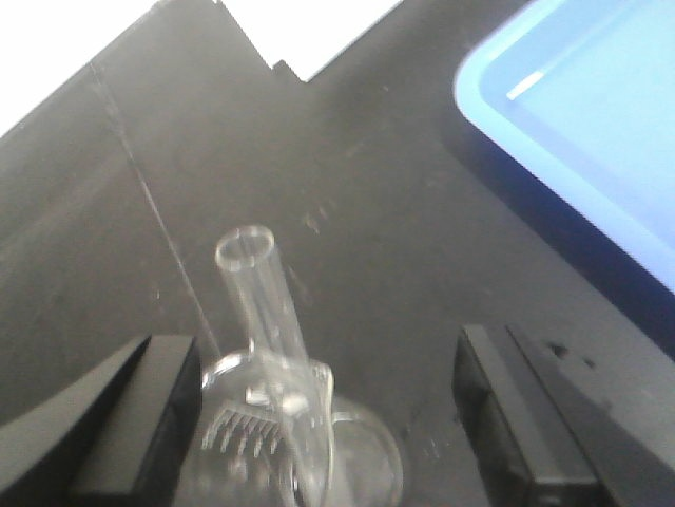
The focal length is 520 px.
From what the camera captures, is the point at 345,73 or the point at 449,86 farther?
the point at 345,73

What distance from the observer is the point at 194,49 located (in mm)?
530

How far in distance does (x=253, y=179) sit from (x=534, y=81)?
0.21 meters

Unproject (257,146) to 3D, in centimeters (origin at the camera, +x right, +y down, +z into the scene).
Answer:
(-5.5, -7.1, 42.3)

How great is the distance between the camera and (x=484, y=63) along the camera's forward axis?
0.32 m

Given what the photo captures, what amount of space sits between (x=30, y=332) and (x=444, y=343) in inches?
13.95

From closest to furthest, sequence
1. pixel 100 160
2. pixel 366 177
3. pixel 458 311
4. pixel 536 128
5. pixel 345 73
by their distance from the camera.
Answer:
pixel 458 311, pixel 536 128, pixel 366 177, pixel 345 73, pixel 100 160

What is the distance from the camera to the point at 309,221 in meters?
0.36

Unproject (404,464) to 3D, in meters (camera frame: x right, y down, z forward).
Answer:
(0.041, 0.119, 0.269)

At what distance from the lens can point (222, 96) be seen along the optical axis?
474mm

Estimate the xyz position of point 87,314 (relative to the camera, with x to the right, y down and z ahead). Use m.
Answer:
(-0.193, 0.066, 0.423)

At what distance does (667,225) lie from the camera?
0.862ft

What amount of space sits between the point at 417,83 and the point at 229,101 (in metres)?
0.18

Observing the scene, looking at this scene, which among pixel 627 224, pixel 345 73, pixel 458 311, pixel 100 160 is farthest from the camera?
pixel 100 160

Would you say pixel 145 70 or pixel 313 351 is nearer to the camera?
pixel 313 351

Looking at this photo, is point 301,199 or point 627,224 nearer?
point 627,224

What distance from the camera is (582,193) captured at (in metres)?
0.26

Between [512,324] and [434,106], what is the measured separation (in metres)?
0.16

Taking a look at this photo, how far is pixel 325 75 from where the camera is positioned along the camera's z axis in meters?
0.42

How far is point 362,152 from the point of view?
1.216 feet

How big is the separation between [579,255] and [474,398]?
0.21 m

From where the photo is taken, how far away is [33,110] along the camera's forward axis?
612 mm

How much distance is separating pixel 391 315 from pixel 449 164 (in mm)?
105
